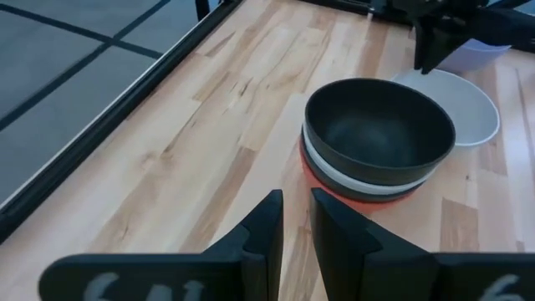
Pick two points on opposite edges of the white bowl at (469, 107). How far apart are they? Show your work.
True size ~ 13.1 cm
Edges: (426, 74), (489, 139)
Apparent size = sqrt((489 - 426)**2 + (139 - 74)**2) = 91 px
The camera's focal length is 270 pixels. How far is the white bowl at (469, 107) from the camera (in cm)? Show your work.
Depth = focal length * true size / apparent size = 270 * 13.1 / 91 = 38.9 cm
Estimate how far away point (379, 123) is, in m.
0.34
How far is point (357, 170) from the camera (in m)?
0.25
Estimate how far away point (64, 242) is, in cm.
32.1
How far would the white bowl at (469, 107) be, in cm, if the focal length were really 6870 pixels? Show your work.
Depth = focal length * true size / apparent size = 6870 * 13.1 / 91 = 989.0 cm
